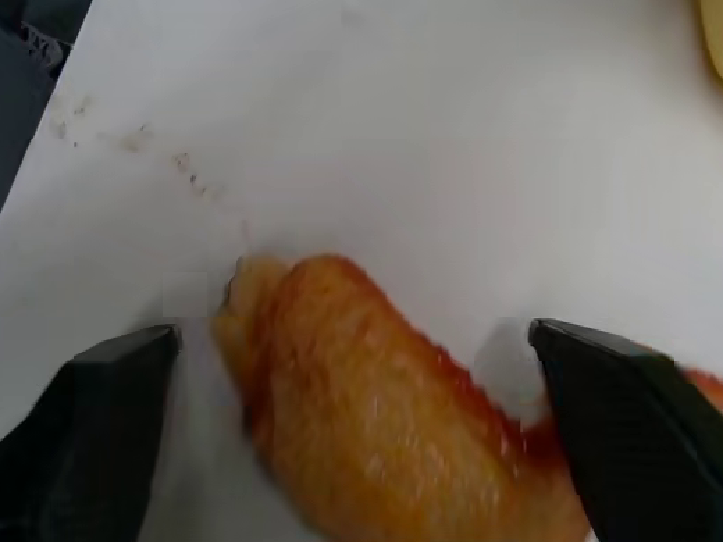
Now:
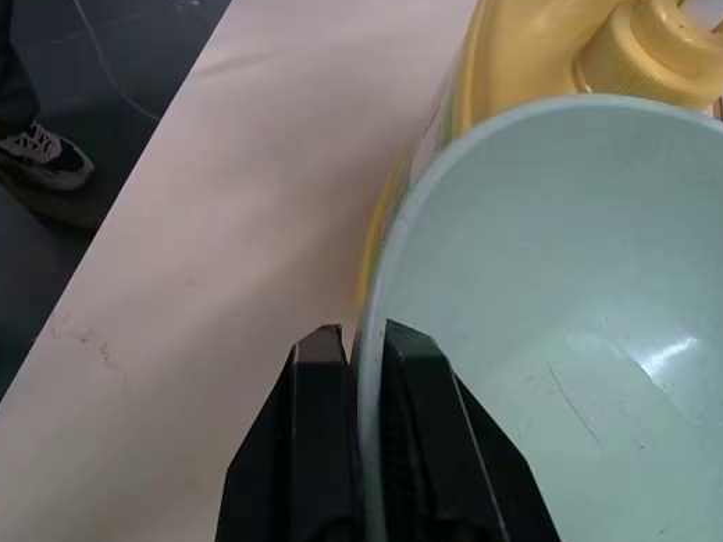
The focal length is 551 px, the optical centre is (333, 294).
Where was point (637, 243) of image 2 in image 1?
out of view
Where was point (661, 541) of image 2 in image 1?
out of view
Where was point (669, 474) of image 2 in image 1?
out of view
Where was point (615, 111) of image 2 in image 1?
out of view
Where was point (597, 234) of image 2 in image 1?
out of view
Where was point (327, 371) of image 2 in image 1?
on the gripper
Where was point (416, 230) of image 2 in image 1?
moved
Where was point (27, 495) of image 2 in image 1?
out of view
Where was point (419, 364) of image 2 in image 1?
on the gripper
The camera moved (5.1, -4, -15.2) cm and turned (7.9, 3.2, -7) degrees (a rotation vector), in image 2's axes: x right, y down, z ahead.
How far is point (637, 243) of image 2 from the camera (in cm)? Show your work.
In image 1: out of view, so can't triangulate
Depth by eye ≈ 13.7 cm
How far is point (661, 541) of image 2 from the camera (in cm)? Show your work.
In image 1: out of view, so can't triangulate
Depth by eye ≈ 13.0 cm
